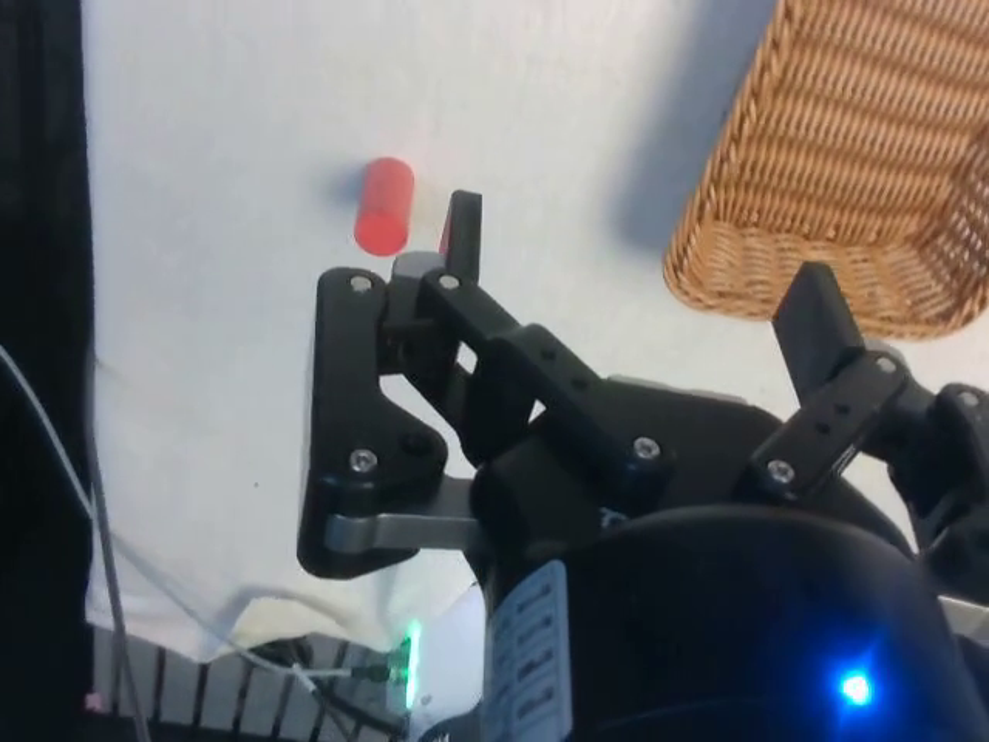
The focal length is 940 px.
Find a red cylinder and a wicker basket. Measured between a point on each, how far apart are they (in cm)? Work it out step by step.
Red cylinder: at (390, 178), depth ~ 52.3 cm
Wicker basket: at (850, 161), depth ~ 52.7 cm
Gap across the image ~ 25.6 cm
Depth gap = 52.7 - 52.3 = 0.4 cm
Total distance = sqrt(gap across the image**2 + depth gap**2) = sqrt(25.6**2 + 0.4**2) = 25.6 cm
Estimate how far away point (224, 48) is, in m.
0.50
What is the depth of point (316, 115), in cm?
52.5
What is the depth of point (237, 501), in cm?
74.2
